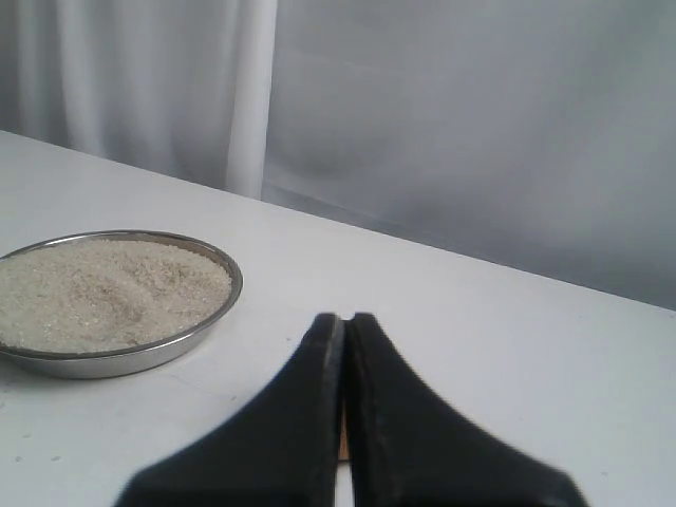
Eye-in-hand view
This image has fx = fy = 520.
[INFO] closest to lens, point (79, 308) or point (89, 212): point (79, 308)
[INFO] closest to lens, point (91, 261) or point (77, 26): point (91, 261)
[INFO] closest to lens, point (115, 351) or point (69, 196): point (115, 351)
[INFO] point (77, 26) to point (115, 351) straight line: 80.2 cm
